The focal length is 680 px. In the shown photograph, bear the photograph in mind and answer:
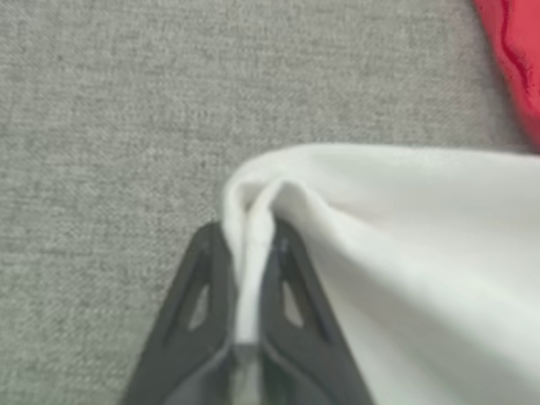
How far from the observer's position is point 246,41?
152mm

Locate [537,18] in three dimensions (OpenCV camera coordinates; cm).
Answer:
(6.3, -4.4, 16.3)

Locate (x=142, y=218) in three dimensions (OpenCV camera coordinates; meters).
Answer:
(-0.024, 0.003, 0.123)

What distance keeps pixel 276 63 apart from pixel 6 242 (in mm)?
70

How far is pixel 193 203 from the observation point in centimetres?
12.6

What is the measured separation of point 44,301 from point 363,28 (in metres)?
0.097

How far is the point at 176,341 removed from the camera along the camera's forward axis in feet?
0.263

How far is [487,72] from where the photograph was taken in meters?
0.157

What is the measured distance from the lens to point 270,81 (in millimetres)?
146

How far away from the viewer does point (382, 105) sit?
14.7 centimetres

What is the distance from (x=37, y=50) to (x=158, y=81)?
0.028 metres

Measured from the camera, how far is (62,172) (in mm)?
125

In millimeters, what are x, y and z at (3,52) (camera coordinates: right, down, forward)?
(-57, -32, 140)

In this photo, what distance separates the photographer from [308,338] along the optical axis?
3.16 inches

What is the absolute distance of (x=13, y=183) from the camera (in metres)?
0.122
